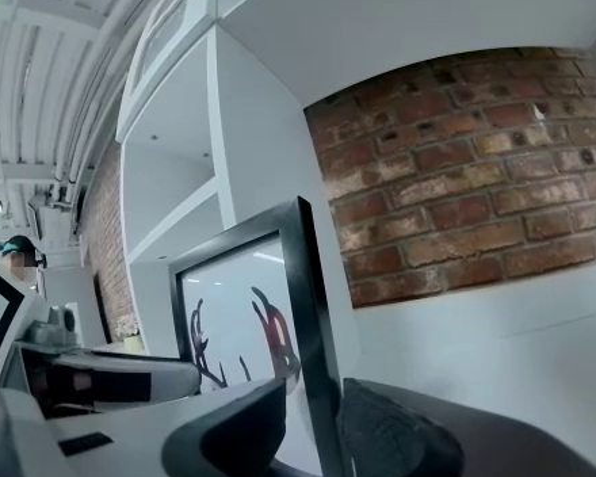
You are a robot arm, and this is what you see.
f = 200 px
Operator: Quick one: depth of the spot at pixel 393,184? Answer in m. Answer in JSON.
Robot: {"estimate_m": 0.387}
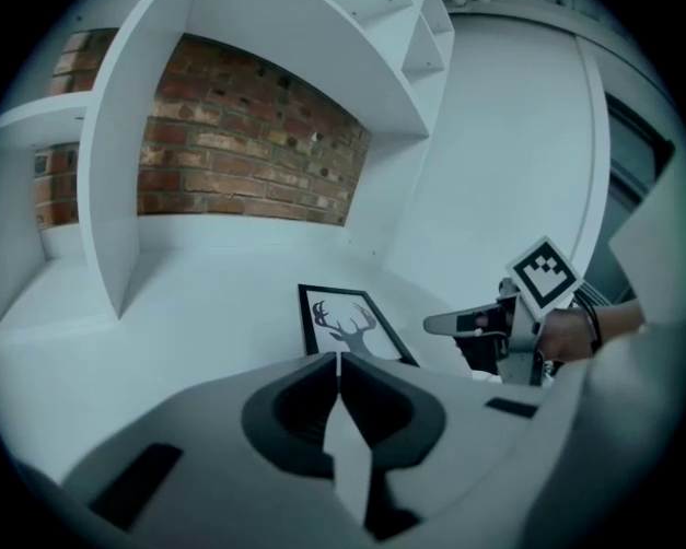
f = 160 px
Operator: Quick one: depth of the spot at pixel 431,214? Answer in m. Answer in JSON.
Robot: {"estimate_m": 0.495}
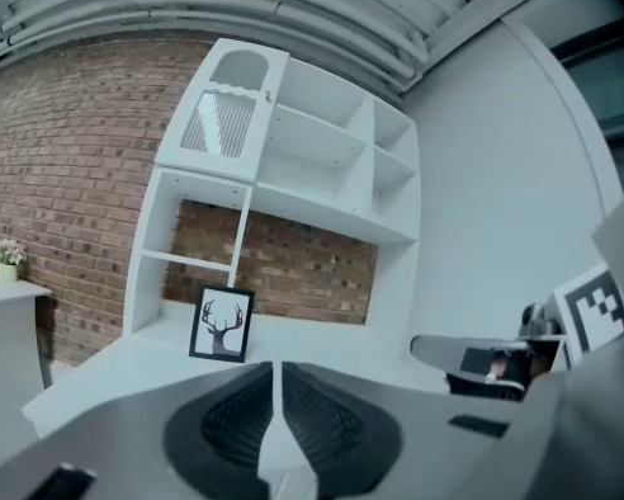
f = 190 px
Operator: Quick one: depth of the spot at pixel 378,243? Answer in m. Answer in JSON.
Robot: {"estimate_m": 0.969}
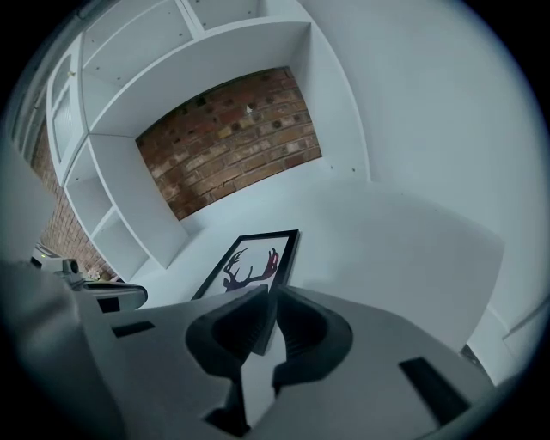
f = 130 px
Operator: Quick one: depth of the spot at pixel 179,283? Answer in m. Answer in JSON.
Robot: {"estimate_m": 0.262}
